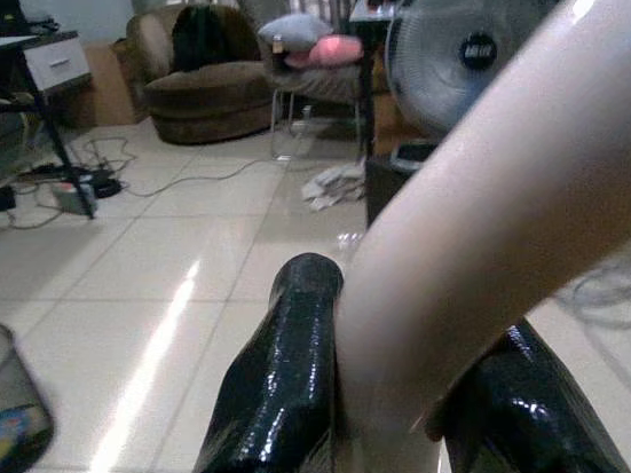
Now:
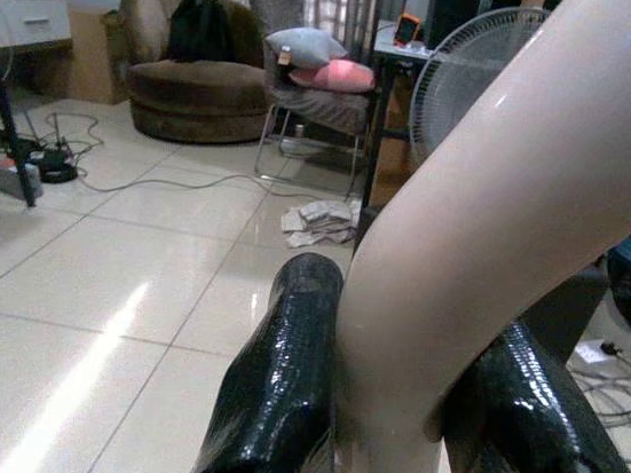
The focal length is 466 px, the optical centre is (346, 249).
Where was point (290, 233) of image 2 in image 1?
[311, 199]
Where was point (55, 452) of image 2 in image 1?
[157, 387]
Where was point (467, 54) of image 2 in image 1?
[427, 3]
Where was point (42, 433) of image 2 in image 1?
[144, 376]
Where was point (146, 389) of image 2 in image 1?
[214, 336]
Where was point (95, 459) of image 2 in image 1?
[187, 388]
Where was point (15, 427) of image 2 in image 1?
[123, 375]
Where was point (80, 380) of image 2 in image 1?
[163, 337]
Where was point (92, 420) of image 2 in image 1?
[178, 363]
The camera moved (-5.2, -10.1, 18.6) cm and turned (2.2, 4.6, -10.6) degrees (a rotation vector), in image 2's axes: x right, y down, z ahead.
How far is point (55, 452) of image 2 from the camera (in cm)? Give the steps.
Match in image 1: (157, 387)
Lens distortion: small
With the camera's turn undone = (157, 387) rotated by (-2.2, -4.6, 10.6) degrees = (84, 370)
Parallax in y = 370 − 452 = -82 px
Pixels from centre = 370 − 249 = 121 px
Depth = (focal length × move down − pixels from centre × move ahead) / parallax = (466 × (-10.1) − 121 × 18.6) / (-82) = (-4706.6 − 2250.6) / (-82) = -6957.2 / (-82) = 84.8 cm
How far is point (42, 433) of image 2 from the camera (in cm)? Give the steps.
Match in image 1: (144, 376)
Lens distortion: small
With the camera's turn undone = (144, 376) rotated by (-2.2, -4.6, 10.6) degrees = (73, 356)
Parallax in y = 356 − 433 = -77 px
Pixels from centre = 356 − 249 = 107 px
Depth = (focal length × move down − pixels from centre × move ahead) / parallax = (466 × (-10.1) − 107 × 18.6) / (-77) = (-4706.6 − 1990.2) / (-77) = -6696.8 / (-77) = 87.0 cm
